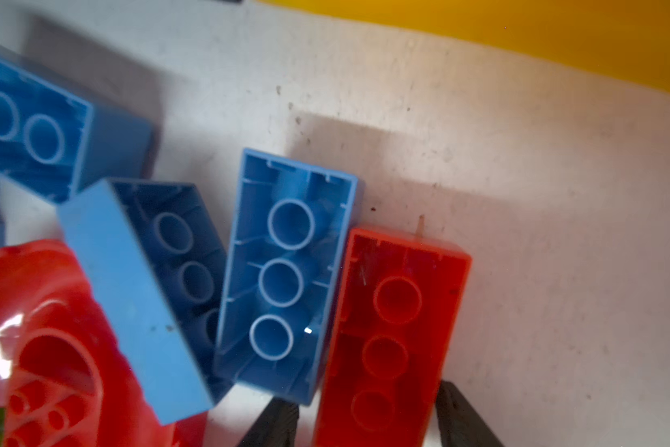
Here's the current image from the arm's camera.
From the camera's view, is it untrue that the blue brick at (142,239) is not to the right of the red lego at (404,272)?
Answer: No
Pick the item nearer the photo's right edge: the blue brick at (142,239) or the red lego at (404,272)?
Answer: The red lego
